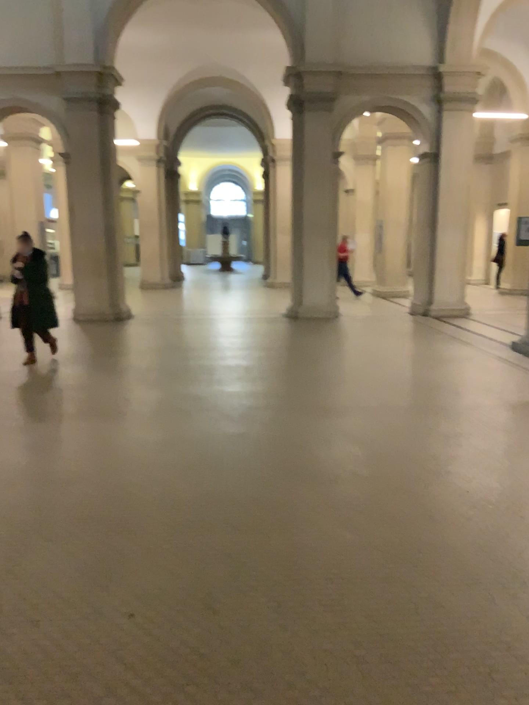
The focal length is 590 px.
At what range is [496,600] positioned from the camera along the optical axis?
2.54 meters

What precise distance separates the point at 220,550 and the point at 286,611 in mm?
566

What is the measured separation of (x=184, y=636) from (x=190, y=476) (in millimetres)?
1539

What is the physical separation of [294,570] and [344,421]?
224 centimetres

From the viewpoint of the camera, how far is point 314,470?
3900 mm

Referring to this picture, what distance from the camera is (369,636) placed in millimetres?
2305

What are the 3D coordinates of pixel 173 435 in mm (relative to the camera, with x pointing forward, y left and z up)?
(4578, 696, -701)

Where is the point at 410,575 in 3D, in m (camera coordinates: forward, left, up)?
(2.71, -0.68, -1.06)

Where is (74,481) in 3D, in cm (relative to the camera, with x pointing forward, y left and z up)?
(373, 119, -87)

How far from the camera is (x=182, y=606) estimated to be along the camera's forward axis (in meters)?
2.49

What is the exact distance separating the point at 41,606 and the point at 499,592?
78.0 inches

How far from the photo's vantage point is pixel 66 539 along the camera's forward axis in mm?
3025

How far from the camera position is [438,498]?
349cm

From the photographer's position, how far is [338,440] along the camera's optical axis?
446 centimetres

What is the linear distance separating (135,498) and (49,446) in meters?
1.21

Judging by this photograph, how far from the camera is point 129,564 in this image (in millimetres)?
2801

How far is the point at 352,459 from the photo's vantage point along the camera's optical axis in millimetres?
4090
